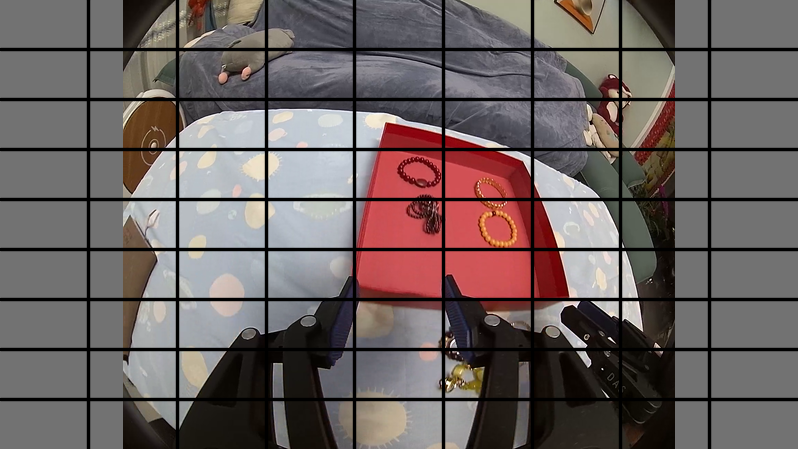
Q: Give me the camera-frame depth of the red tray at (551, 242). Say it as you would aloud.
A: twenty-three centimetres
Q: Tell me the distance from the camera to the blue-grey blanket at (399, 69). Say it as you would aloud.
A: seventy-one centimetres
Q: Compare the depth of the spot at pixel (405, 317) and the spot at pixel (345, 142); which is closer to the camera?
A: the spot at pixel (405, 317)
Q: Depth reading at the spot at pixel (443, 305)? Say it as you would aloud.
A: eighteen centimetres
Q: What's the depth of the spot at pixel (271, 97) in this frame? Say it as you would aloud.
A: sixty-one centimetres
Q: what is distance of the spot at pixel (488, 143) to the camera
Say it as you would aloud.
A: forty-two centimetres
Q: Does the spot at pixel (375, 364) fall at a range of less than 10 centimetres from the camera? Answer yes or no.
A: no
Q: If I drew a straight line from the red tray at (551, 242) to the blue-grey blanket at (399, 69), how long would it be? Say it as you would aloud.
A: eighty-four centimetres
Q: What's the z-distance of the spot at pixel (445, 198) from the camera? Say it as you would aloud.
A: twenty-nine centimetres
